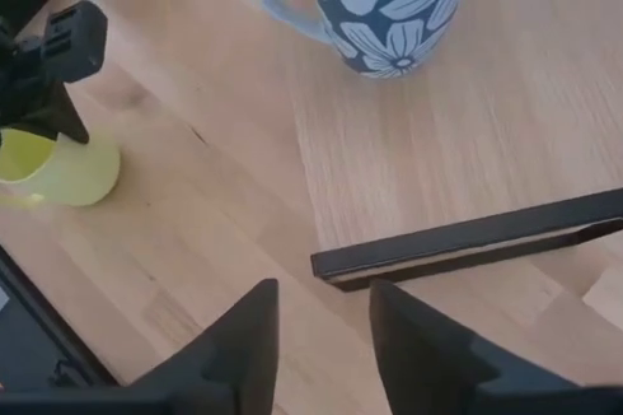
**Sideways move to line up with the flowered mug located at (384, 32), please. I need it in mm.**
32 right

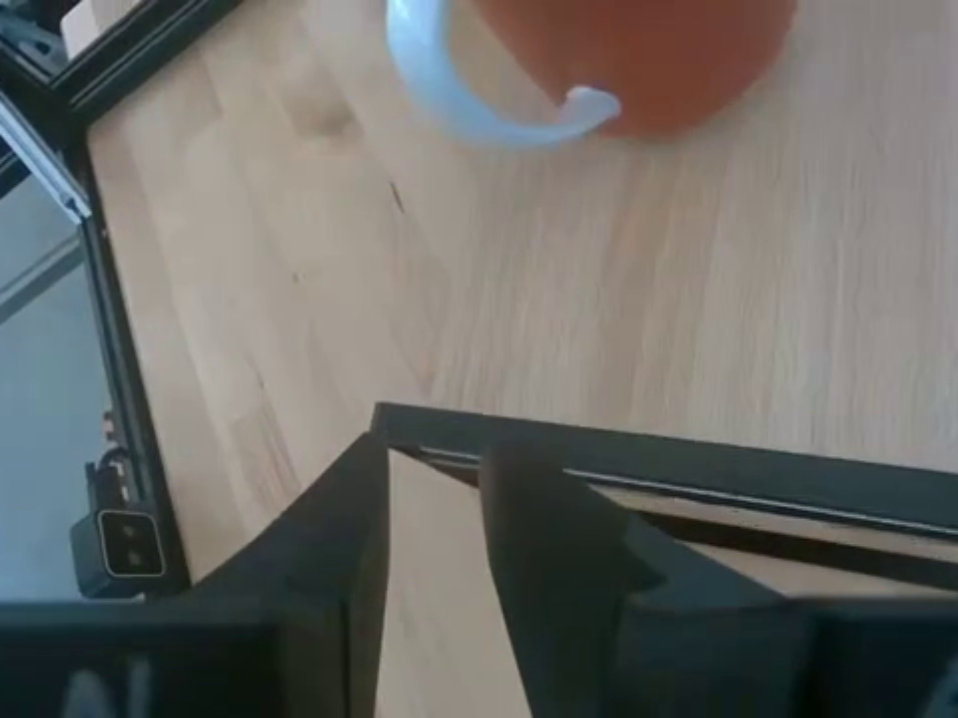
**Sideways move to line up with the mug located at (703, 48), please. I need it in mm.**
77 right

